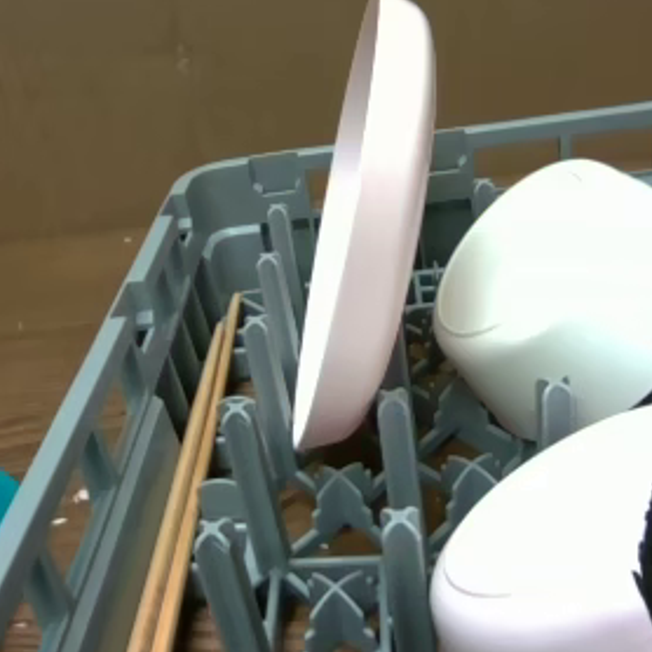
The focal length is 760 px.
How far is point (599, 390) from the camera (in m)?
0.27
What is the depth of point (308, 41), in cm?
58.7
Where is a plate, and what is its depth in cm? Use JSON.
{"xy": [371, 216], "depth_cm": 21.9}
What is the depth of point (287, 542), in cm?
28.8
